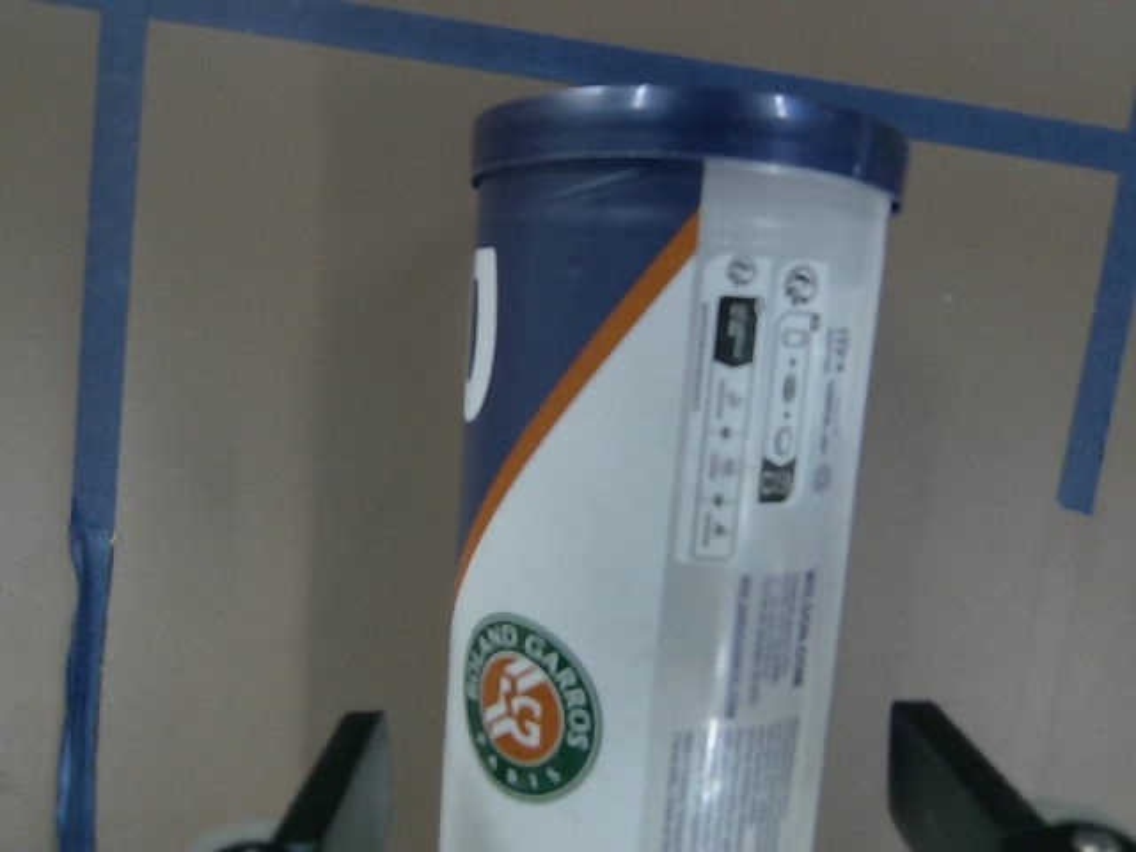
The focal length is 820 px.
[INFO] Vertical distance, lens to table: 0.19 m
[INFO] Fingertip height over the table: 0.04 m
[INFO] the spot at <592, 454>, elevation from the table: 0.07 m
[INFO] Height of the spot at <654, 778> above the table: 0.07 m
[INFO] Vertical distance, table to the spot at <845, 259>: 0.07 m
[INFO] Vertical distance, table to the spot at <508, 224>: 0.06 m
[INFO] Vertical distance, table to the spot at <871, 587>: 0.00 m
